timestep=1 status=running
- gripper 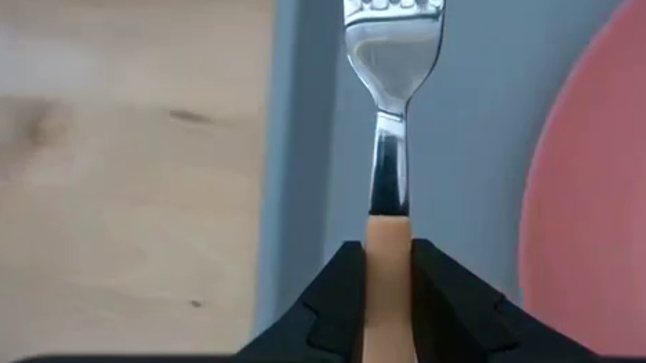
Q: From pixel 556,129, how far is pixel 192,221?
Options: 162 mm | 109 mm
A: 162 mm
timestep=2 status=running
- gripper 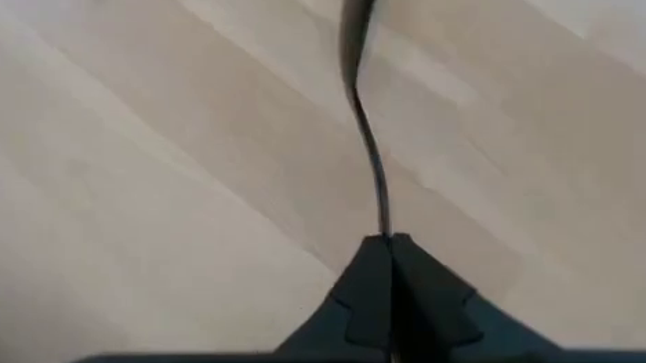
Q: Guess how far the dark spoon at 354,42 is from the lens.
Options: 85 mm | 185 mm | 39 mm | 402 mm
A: 185 mm
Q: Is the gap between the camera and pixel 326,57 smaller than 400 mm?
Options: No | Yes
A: Yes
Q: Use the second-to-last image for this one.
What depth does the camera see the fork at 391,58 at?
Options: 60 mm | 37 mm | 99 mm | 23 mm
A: 99 mm
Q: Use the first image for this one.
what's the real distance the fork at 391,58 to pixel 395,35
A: 6 mm
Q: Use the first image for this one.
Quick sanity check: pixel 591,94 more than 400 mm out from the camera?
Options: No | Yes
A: No
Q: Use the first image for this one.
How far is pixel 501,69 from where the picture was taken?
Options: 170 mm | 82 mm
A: 170 mm
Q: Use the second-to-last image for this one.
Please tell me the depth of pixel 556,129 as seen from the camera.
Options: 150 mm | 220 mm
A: 150 mm
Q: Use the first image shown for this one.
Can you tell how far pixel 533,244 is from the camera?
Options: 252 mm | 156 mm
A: 156 mm
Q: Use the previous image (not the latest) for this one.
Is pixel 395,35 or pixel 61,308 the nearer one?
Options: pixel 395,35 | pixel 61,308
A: pixel 395,35
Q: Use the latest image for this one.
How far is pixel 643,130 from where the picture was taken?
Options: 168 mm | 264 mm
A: 168 mm
